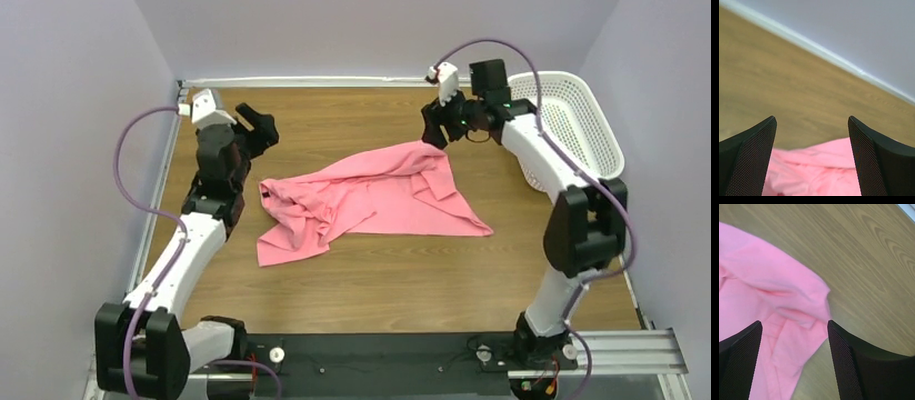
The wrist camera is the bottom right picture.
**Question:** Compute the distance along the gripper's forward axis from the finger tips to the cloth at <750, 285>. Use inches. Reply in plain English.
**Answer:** The forward offset of the cloth at <750, 285> from the gripper's fingertips along the tool axis is 5.6 inches.

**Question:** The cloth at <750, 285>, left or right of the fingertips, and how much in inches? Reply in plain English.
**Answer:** The sideways correction needed to align the end effector with the cloth at <750, 285> is 3.5 inches left.

